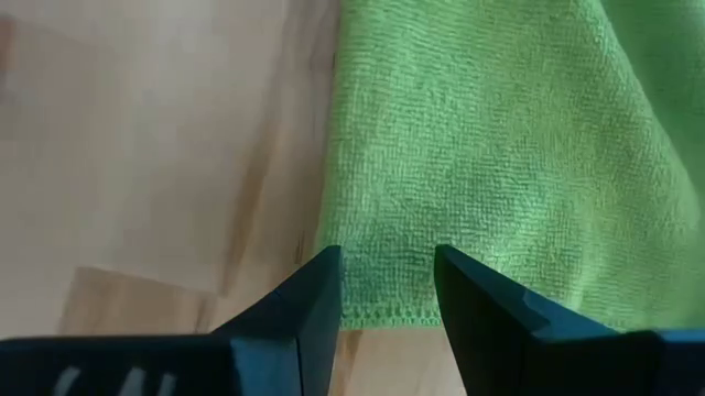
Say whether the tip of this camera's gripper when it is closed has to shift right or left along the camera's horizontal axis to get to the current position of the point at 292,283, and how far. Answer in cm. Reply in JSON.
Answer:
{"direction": "left", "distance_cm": 2.5}

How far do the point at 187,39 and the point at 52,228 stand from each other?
68 millimetres

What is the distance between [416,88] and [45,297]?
12.7cm

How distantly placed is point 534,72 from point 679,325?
0.389ft

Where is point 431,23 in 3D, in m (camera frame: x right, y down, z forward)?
(0.025, -0.060, 0.121)

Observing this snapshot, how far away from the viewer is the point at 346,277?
10.8cm

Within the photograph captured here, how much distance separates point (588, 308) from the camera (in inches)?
5.29

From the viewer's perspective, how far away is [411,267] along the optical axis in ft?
0.38

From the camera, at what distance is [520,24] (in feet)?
0.43

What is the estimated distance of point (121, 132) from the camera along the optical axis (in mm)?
105

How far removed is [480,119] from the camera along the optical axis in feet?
0.41

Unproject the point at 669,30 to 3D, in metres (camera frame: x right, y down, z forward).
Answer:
(0.126, -0.069, 0.144)

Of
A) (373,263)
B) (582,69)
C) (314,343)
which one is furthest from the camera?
(582,69)

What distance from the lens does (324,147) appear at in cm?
11.7

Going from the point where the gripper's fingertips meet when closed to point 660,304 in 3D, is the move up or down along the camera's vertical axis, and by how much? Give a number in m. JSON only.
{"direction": "down", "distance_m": 0.023}

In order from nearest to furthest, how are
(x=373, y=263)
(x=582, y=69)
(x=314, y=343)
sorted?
(x=314, y=343), (x=373, y=263), (x=582, y=69)

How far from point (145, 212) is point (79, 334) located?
3.9cm

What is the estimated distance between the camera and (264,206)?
0.11 metres

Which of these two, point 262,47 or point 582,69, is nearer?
point 262,47

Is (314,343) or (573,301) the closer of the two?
(314,343)

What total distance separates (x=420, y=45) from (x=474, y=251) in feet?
0.23

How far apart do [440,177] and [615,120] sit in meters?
0.08

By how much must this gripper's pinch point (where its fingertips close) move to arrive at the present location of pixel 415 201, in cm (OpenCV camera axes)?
(0.8, -1.8, 0.7)

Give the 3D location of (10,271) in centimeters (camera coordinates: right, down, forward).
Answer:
(-9.7, 2.0, 9.9)

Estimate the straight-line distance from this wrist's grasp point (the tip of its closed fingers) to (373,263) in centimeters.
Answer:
0.6

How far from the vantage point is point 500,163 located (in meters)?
0.12

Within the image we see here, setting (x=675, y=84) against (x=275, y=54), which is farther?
(x=675, y=84)
